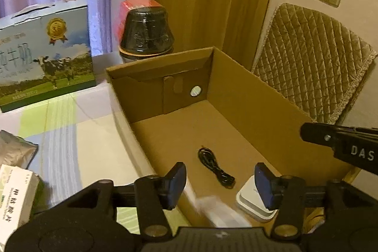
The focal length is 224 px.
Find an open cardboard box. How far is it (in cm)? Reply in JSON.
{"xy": [255, 102], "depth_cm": 37.4}
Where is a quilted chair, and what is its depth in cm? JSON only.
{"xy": [312, 61], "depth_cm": 69.7}
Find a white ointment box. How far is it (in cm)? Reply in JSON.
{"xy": [217, 210], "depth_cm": 30.7}
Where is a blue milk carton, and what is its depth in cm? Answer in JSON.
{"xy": [41, 55], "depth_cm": 34.0}
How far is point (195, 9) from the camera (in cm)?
68.2
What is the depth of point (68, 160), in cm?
31.2
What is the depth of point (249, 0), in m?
0.785
